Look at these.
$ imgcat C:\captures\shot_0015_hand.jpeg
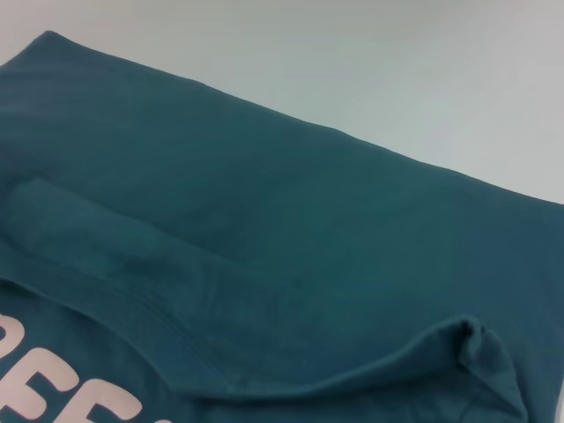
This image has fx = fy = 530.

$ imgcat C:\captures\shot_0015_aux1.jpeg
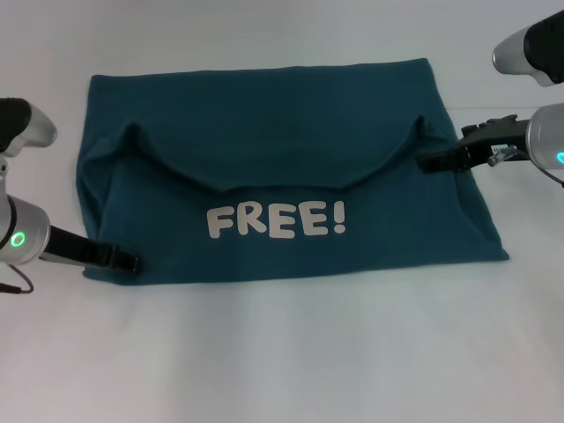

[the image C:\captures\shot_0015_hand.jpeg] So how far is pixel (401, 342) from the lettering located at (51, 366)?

Approx. 20 centimetres

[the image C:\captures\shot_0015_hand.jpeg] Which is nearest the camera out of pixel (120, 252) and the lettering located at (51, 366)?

The lettering located at (51, 366)

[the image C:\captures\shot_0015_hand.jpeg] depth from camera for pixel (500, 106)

Approx. 50 centimetres

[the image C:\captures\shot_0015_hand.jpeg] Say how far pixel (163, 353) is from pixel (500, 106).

Approx. 38 centimetres

